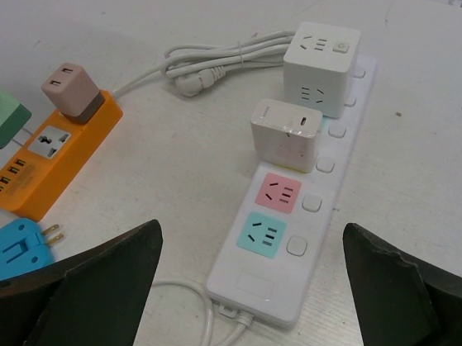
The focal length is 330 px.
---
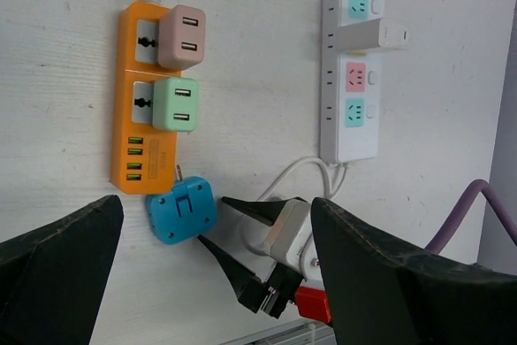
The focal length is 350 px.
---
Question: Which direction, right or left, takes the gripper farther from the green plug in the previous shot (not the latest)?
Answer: right

